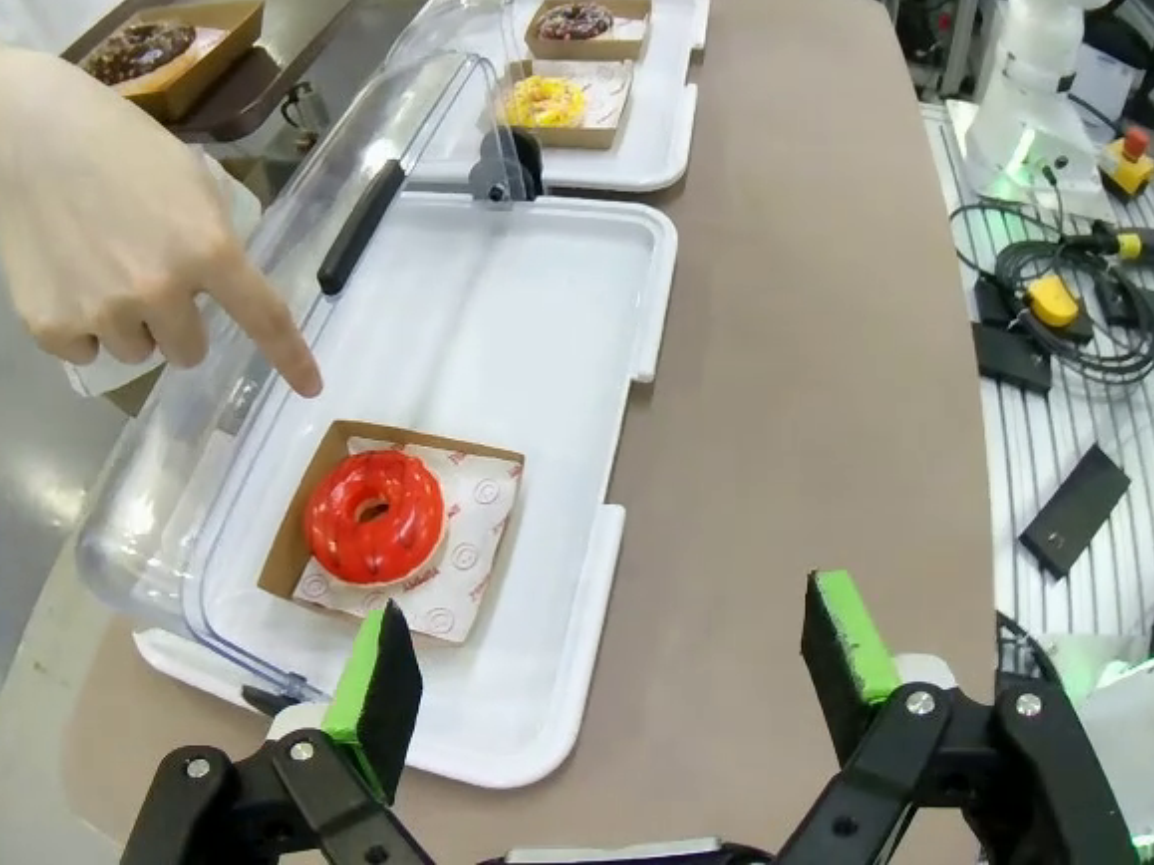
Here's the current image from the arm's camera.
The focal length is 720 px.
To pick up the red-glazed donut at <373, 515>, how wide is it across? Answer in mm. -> 90 mm
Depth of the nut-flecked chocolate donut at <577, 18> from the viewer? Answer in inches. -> 31 in
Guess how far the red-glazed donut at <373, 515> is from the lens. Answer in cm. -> 46 cm
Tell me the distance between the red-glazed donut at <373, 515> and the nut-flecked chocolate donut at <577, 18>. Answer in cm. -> 65 cm
